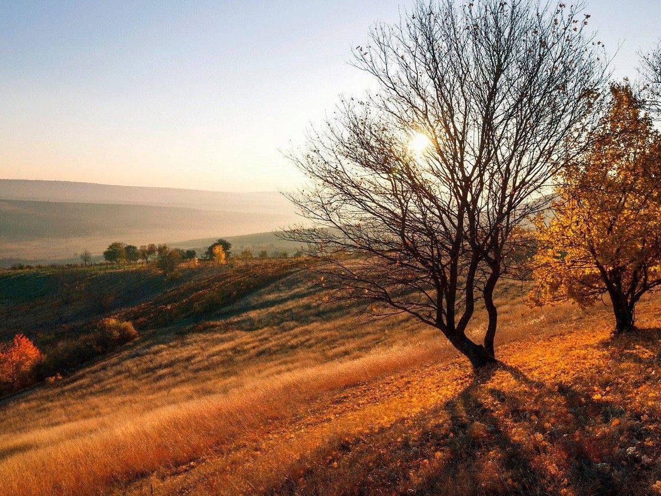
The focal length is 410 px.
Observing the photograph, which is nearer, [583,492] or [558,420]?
[583,492]

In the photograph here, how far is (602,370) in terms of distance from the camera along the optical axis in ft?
27.8

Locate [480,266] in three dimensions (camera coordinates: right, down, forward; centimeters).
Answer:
(486, 61, 1308)

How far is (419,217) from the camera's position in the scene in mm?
10960

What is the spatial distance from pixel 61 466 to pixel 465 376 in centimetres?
1150

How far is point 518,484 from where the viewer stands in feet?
15.8

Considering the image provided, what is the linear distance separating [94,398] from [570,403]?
1148 inches

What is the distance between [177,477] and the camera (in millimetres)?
8984

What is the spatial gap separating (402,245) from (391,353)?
10832mm

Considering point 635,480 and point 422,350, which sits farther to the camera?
point 422,350

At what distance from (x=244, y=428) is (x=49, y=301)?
85171mm

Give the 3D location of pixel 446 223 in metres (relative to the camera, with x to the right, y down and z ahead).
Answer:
(3.31, -0.70, 11.52)

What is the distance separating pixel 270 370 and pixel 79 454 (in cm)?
1290

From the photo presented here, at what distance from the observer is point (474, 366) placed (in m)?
12.4

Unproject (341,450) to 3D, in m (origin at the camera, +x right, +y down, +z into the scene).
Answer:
(0.21, 3.72, 7.54)

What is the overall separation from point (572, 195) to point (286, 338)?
2535cm

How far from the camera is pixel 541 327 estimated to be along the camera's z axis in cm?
1910

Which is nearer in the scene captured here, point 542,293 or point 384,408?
point 384,408

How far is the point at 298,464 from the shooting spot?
7.12 metres

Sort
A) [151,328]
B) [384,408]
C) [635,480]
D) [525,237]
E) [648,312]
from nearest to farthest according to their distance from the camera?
[635,480], [384,408], [525,237], [648,312], [151,328]

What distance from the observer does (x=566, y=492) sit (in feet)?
14.7

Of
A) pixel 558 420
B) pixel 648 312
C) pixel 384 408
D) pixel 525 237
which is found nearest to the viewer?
pixel 558 420

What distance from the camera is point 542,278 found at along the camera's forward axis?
1367cm
